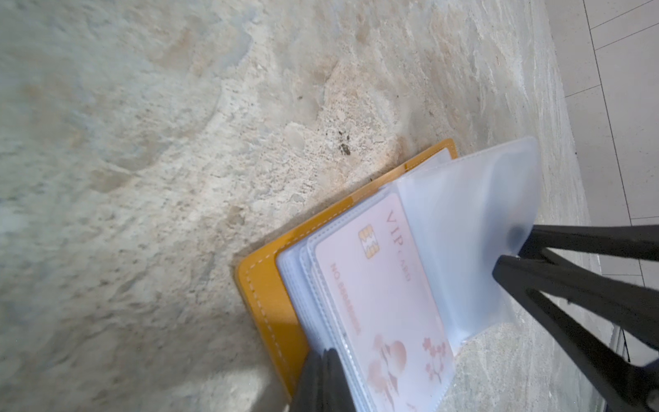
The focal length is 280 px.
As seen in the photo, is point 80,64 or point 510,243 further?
point 510,243

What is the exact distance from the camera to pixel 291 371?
0.305 ft

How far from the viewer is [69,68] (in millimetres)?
68

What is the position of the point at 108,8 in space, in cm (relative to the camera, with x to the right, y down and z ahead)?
(-6.2, -5.2, 7.6)

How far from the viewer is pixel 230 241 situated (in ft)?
0.293

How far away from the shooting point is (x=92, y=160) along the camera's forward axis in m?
0.069

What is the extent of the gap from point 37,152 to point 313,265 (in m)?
0.077

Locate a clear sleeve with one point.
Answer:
[471,215]

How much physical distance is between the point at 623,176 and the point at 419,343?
661 millimetres

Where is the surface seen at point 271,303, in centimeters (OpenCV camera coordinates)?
(-1.9, 3.0, 9.2)

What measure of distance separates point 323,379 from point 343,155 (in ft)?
0.274

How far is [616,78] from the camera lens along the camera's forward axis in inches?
20.68

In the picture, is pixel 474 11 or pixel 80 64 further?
pixel 474 11

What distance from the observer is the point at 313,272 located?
95mm

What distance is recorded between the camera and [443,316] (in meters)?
0.145

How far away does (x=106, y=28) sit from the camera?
0.075m

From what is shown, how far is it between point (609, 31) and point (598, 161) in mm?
217
